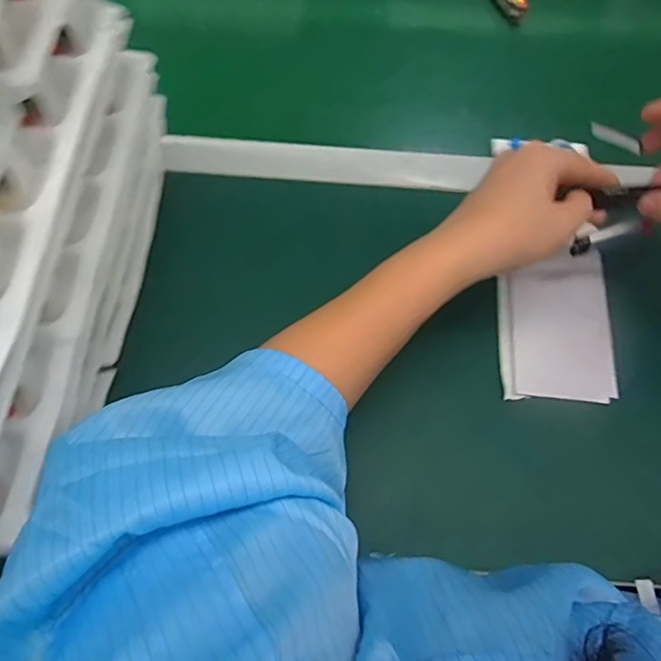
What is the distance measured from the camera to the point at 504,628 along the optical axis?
200 mm

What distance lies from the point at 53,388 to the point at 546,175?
0.957 feet

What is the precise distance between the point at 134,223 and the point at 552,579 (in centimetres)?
33.6

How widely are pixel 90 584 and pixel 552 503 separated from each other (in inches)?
11.56

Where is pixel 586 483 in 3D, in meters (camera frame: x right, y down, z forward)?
(0.177, 0.105, 0.362)

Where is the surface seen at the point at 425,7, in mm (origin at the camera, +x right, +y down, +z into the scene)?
(133, -448, 754)

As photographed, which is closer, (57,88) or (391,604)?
(391,604)

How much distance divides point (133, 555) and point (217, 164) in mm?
337

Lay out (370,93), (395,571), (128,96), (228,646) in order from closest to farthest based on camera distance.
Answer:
1. (228,646)
2. (395,571)
3. (128,96)
4. (370,93)

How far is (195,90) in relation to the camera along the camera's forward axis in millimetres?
564

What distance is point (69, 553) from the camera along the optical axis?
0.189 meters

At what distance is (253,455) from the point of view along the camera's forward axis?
214 millimetres

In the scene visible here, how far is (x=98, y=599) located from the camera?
19.6cm

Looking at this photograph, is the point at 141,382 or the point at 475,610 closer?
the point at 475,610

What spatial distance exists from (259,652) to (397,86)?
1.595ft

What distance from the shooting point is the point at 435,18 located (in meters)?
0.762

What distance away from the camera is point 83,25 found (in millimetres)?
301

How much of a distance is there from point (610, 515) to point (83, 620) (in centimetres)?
32.3

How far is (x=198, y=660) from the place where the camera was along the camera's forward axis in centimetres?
16.3

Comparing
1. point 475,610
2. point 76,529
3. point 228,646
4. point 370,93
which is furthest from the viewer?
point 370,93

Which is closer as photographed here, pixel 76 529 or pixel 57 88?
pixel 76 529

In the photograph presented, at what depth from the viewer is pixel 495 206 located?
0.308 m

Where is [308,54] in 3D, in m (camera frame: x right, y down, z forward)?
(-0.021, -0.270, 0.532)
